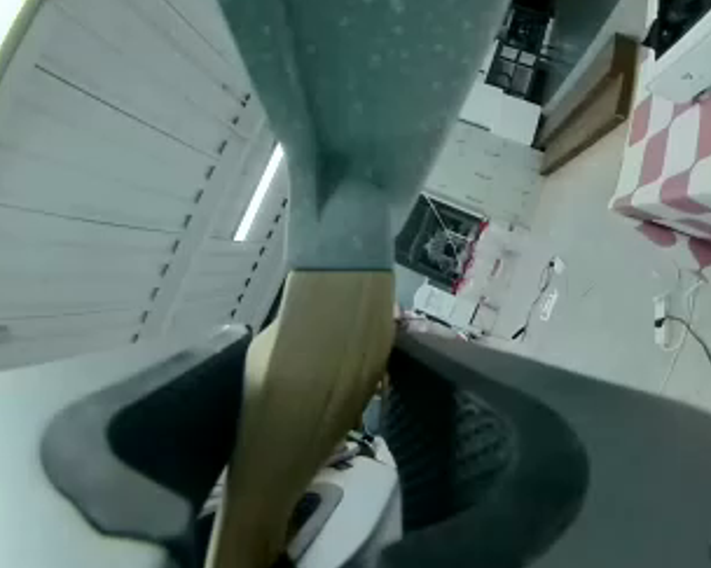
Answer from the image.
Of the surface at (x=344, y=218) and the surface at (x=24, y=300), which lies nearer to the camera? The surface at (x=344, y=218).
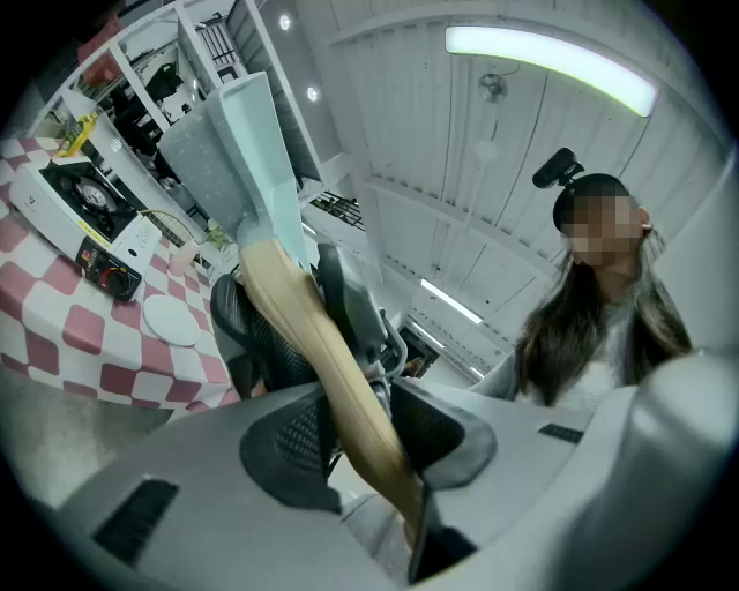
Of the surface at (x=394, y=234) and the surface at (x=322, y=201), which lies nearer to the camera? The surface at (x=394, y=234).
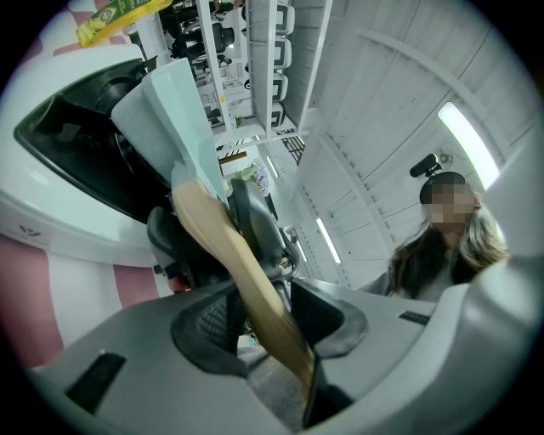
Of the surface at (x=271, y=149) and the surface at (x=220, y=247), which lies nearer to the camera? The surface at (x=220, y=247).
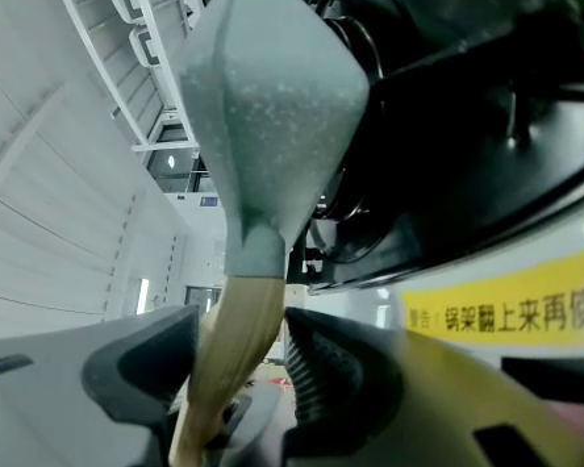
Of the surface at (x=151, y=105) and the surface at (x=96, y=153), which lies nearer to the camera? The surface at (x=151, y=105).
